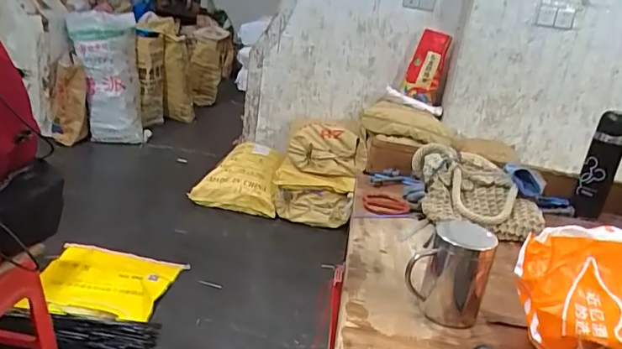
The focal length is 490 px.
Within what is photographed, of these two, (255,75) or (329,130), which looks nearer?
(329,130)

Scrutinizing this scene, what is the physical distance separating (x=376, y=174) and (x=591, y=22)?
5.616 feet

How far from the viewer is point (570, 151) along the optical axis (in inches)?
98.05

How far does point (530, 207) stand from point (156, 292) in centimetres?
135.3

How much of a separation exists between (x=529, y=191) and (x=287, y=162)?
1495 millimetres

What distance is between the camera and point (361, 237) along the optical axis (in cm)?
83.0

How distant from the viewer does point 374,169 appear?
115.0 cm

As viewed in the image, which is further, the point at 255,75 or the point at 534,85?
the point at 255,75

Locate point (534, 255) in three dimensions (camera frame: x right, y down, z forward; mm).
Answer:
(253, 92, 556)

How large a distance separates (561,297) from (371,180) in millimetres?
576

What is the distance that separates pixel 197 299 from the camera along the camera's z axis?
5.894 feet

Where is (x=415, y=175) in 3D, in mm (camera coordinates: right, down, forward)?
(235, 3, 1101)

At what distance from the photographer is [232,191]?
2.392 metres

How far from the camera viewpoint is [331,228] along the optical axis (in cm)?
234.5

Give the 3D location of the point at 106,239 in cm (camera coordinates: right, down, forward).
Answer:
(-94.1, 30.0, 225.4)

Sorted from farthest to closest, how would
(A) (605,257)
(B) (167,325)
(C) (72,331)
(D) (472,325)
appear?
(B) (167,325), (C) (72,331), (D) (472,325), (A) (605,257)

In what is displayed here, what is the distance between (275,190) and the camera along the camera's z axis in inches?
92.60

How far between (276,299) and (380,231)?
1.041 meters

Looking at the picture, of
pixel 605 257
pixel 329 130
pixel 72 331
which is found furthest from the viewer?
pixel 329 130

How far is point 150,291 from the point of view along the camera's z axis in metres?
1.770

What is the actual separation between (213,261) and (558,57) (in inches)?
71.44

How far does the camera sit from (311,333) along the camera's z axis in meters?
1.640

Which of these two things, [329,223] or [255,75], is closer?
[329,223]
